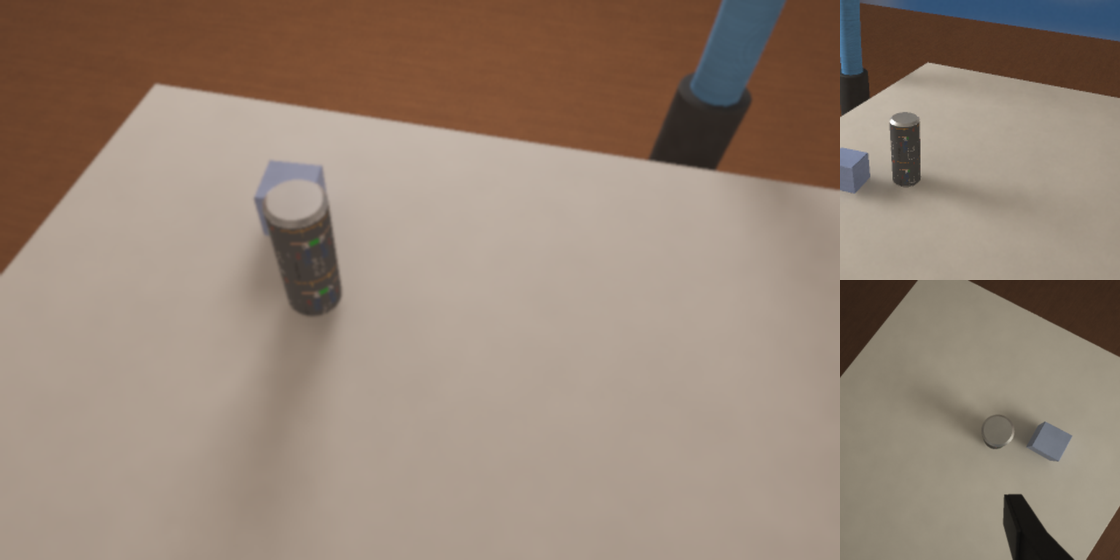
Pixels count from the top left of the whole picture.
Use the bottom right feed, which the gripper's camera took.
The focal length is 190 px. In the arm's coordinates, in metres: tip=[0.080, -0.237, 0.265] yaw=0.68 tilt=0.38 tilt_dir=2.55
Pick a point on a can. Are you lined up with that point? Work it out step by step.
Can: at (997, 431)
Spot straight below the gripper: (974, 465)
Gap right in the picture ≈ 0.047 m
Gap up in the picture ≈ 0.060 m
Picture right, in the arm's axes = (cos(yaw), sin(yaw)) = (cos(0.68), sin(0.68)) = (0.778, 0.629)
Picture up, in the arm's axes = (-sin(yaw), cos(yaw)) = (-0.629, 0.778)
Move = gap right · picture right + gap up · picture up = 0.047 · (0.778, 0.629) + 0.060 · (-0.629, 0.778) = (-0.001, 0.076) m
Goal = tip + move = (0.080, -0.237) + (-0.001, 0.076) = (0.079, -0.161) m
Distance to move = √((-0.001)² + 0.076²) = 0.076 m
Lined up (within 0.02 m)? 0.076 ≥ 0.02, so no
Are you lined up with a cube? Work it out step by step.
Cube: at (1049, 441)
Spot straight below the gripper: (974, 465)
Gap right in the picture ≈ 0.148 m
Gap up in the picture ≈ 0.048 m
Picture right, in the arm's axes = (cos(yaw), sin(yaw)) = (cos(0.68), sin(0.68)) = (0.778, 0.629)
Picture up, in the arm's axes = (-sin(yaw), cos(yaw)) = (-0.629, 0.778)
Move = gap right · picture right + gap up · picture up = 0.148 · (0.778, 0.629) + 0.048 · (-0.629, 0.778) = (0.085, 0.130) m
Goal = tip + move = (0.080, -0.237) + (0.085, 0.130) = (0.165, -0.107) m
Distance to move = √(0.085² + 0.130²) = 0.155 m
Lined up (within 0.02 m)? 0.155 ≥ 0.02, so no
